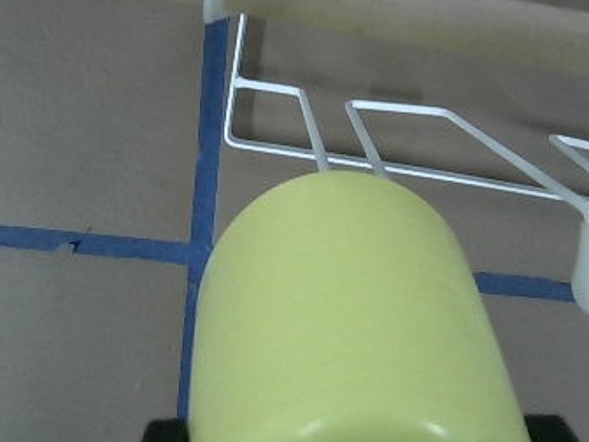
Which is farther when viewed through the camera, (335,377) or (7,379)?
(7,379)

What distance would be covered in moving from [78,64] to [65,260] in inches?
3.49

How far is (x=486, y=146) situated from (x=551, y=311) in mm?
82

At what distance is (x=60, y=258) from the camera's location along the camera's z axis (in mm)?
369

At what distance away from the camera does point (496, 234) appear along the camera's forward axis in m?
0.364

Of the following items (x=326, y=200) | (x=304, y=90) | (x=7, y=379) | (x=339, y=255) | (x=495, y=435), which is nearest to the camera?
(x=495, y=435)

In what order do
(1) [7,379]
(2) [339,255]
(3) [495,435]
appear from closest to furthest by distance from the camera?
(3) [495,435] < (2) [339,255] < (1) [7,379]

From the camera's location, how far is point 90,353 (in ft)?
1.249

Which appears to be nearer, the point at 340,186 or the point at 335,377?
the point at 335,377

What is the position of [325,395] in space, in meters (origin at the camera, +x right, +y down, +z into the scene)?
(0.005, 0.026, 0.122)

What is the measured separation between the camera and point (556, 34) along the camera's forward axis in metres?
0.171

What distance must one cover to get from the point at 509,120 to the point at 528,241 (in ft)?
0.182

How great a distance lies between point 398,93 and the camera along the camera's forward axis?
13.67 inches

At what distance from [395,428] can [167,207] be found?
258mm

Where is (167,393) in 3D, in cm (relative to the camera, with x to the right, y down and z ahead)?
(-5.9, 8.0, 38.5)

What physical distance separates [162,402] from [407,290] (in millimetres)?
266

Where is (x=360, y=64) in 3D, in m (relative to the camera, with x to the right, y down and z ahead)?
(0.028, -0.067, 0.344)

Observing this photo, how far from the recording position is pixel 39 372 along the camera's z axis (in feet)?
1.258

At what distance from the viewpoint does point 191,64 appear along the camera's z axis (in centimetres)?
34.6

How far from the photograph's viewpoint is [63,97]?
350 millimetres

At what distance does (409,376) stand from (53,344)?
28.8 cm

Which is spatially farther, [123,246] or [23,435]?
[23,435]

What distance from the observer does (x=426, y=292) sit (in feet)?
0.478
